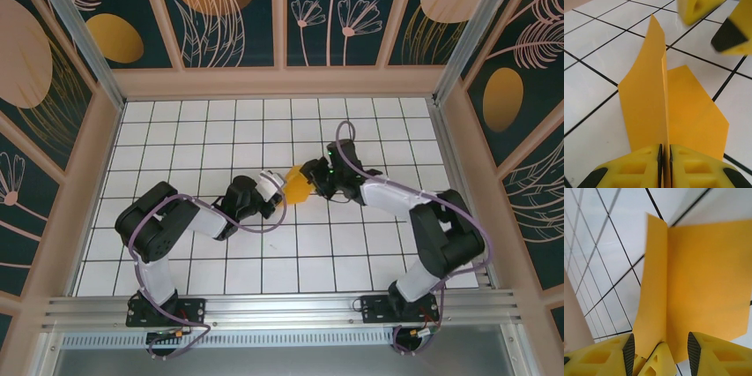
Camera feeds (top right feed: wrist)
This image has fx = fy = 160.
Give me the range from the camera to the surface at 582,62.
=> 9.4 inches
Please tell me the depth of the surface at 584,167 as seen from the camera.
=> 5.5 inches
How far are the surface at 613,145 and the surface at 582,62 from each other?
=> 5.9 inches
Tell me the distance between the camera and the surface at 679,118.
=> 6.2 inches
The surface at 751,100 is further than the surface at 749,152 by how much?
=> 1.2 inches
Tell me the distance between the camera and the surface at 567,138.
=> 6.2 inches
